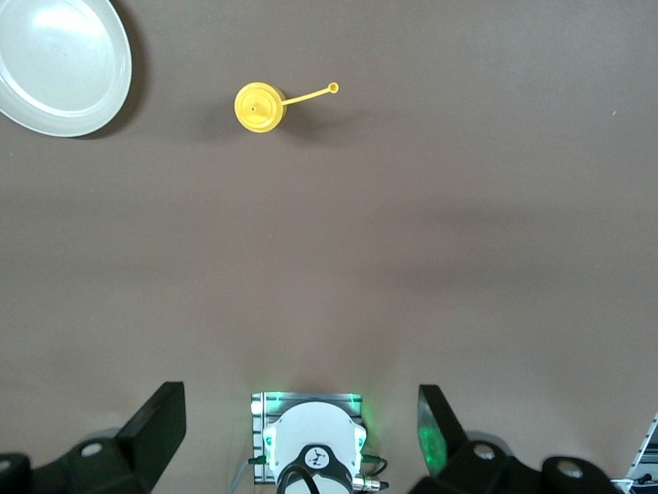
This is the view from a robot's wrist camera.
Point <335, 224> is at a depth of 590 millimeters.
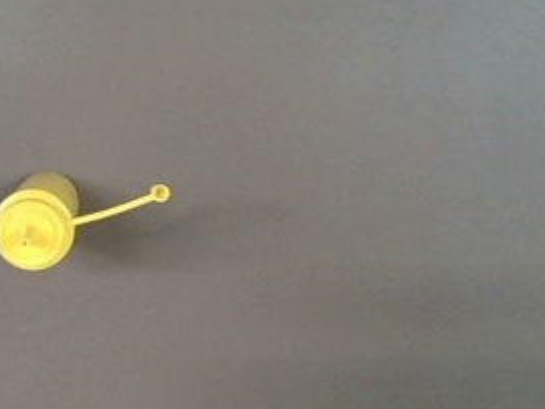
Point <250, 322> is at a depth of 614 millimeters.
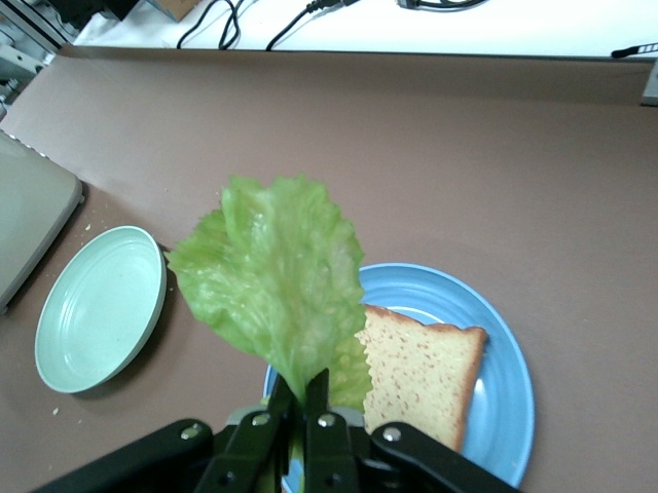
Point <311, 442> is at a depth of 107 millimeters.
